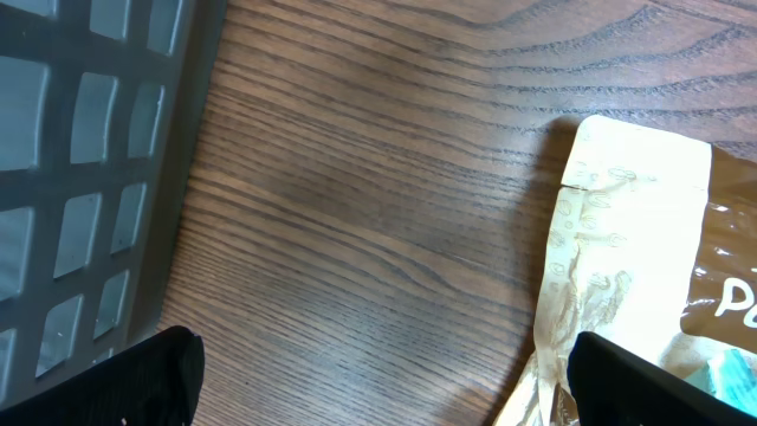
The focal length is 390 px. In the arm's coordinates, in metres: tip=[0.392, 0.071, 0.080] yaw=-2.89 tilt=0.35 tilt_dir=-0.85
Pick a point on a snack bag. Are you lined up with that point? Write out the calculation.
Snack bag: at (651, 279)
Where the gripper would land: (408, 261)
Error right in the picture ≈ 0.082 m
Error up in the picture ≈ 0.010 m (measured parallel to the ground, though from here the point appears below the landing spot)
Picture right, in the arm's axes = (cos(yaw), sin(yaw)) = (cos(-2.89), sin(-2.89)) = (-0.969, -0.249)
Picture up, in the arm's axes = (-sin(yaw), cos(yaw)) = (0.249, -0.969)
Move = error right × picture right + error up × picture up = 0.082 × (-0.969, -0.249) + 0.010 × (0.249, -0.969) = (-0.077, -0.030) m
New position = tip + move = (0.392, 0.071) + (-0.077, -0.030) = (0.315, 0.041) m
Length of the move = √((-0.077)² + (-0.030)²) = 0.083 m
Lined up (within 0.02 m)? 0.083 ≥ 0.02, so no
